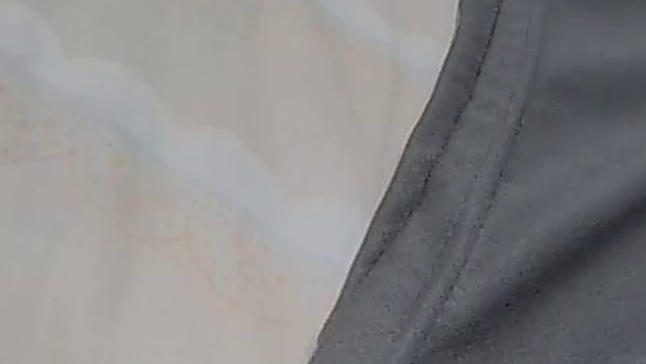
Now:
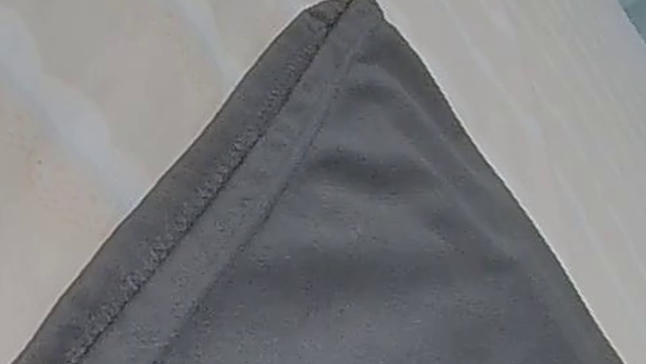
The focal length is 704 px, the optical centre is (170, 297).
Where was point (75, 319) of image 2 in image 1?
[475, 11]
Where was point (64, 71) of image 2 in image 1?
out of view
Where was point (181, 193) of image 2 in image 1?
out of view
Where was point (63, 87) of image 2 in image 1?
out of view
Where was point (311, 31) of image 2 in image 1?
out of view
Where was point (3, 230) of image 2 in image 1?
out of view
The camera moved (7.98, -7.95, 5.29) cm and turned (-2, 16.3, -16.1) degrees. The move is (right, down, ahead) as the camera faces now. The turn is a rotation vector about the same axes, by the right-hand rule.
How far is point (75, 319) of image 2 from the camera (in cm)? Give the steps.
Same point in image 1: (475, 11)
Lens distortion: too large to triangulate
Estimated depth ≈ 16.5 cm
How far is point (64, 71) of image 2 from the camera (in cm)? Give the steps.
Same point in image 1: out of view, so can't triangulate
Estimated depth ≈ 19.4 cm
